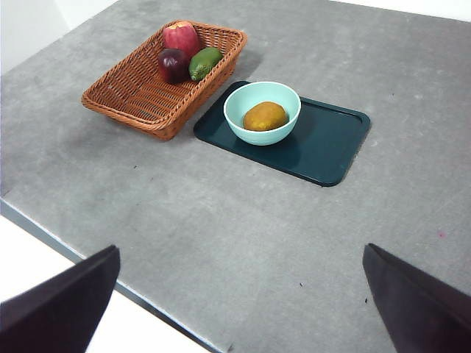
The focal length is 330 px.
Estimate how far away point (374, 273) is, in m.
0.114
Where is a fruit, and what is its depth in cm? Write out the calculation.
Position in the image: (265, 116)
Endpoints: (243, 119), (285, 113)
Size in the image = √((285 − 243)² + (119 − 113)²) = 42 px
True size ≈ 6.8 cm
Distance = focal length × true size ÷ size in the image = 330 × 6.8 ÷ 42 = 53.4 cm
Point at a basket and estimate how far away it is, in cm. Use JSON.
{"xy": [140, 95], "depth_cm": 64.9}
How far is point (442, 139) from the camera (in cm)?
51.2
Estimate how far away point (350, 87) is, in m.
0.612
